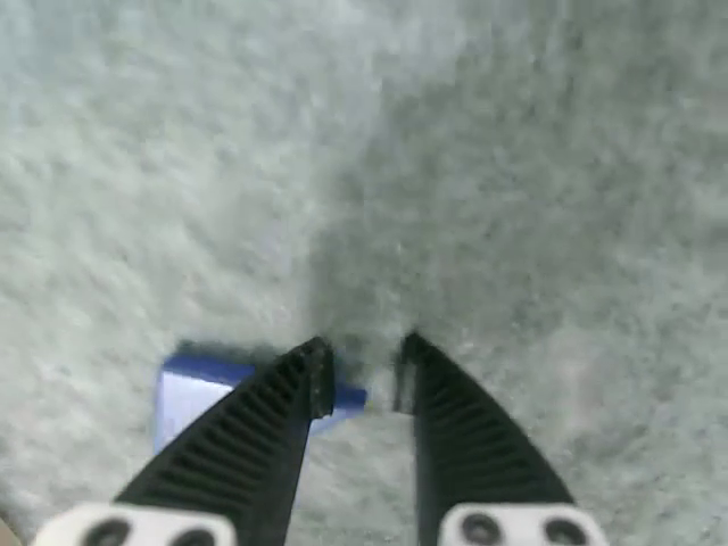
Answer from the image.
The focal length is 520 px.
depth of pixel [372, 365]: 12 cm.
pixel [510, 484] camera range: 8 cm.
shallower of pixel [537, 116] and pixel [381, 474]: Pixel [537, 116].
pixel [537, 116] / pixel [135, 266] distance: 9 cm.
camera depth of pixel [598, 354]: 12 cm.
pixel [135, 266] depth: 12 cm.
line length pixel [372, 365] to pixel [510, 484]: 5 cm.
